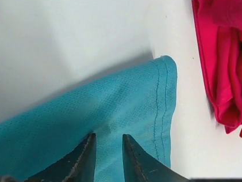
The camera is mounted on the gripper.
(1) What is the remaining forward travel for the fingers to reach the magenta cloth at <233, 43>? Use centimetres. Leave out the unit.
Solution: 10.7
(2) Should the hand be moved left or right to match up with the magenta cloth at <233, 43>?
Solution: right
